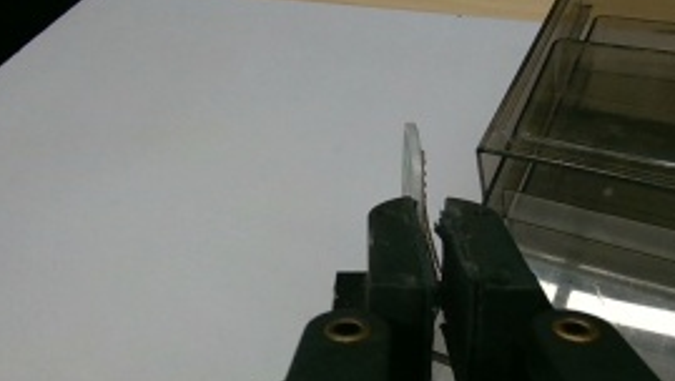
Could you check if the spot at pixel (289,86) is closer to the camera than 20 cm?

no

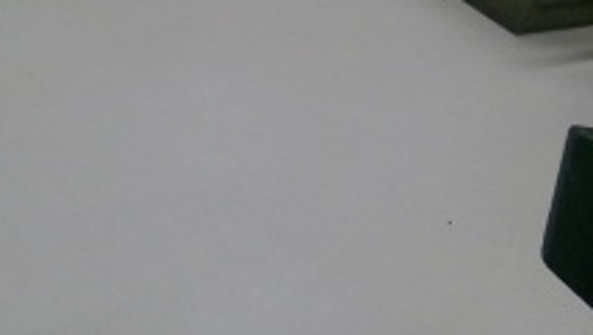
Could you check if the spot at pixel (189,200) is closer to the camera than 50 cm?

yes

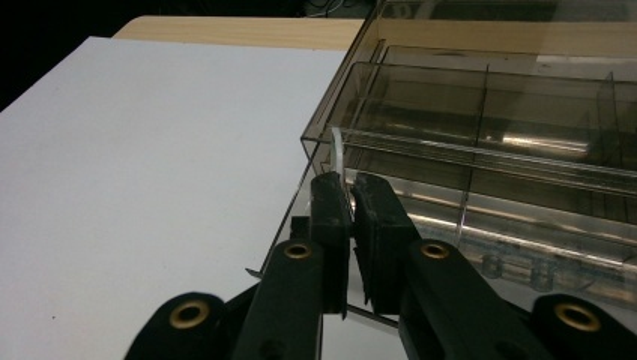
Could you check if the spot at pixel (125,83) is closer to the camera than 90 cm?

yes

